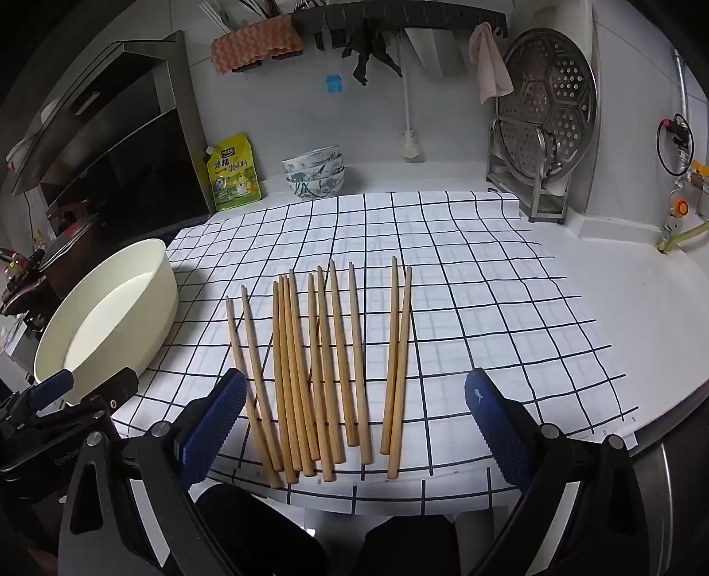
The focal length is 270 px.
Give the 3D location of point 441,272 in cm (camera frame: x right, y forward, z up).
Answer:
(10.0, 30.9, 3.5)

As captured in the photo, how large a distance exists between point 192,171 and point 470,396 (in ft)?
2.168

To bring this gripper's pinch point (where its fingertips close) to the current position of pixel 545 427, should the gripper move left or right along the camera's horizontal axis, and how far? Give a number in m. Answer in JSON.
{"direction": "right", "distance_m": 0.057}

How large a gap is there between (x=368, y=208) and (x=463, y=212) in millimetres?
158

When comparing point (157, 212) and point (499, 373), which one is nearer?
point (499, 373)

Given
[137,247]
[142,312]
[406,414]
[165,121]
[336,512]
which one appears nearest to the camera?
[336,512]

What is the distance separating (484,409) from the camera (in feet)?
0.288

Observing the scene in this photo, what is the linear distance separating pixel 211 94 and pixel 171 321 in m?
0.536

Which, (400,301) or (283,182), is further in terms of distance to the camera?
(283,182)

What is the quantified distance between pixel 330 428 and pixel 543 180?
0.459 metres

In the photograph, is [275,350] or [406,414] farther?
[275,350]

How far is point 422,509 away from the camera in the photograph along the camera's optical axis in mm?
137

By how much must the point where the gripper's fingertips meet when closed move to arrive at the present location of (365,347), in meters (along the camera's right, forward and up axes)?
(0.007, 0.114, -0.004)

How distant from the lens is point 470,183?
532mm

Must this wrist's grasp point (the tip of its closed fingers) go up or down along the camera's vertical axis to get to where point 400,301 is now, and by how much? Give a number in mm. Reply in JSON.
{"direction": "up", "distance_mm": 38}

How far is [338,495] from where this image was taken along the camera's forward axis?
15.2 cm

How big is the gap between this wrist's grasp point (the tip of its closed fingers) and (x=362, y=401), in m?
0.082

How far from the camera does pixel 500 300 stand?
0.862ft

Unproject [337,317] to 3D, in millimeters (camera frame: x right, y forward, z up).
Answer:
(-19, 271, -15)

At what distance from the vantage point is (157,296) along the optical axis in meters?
0.250

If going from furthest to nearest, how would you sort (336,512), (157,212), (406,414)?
(157,212) → (406,414) → (336,512)

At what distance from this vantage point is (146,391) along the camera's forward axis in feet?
0.714

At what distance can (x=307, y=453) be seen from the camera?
0.569 ft

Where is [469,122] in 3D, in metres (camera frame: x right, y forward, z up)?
(0.249, 0.462, 0.394)

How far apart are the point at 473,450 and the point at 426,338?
11.2 cm

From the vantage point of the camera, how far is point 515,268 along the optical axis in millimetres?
296

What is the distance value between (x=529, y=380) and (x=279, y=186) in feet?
2.019
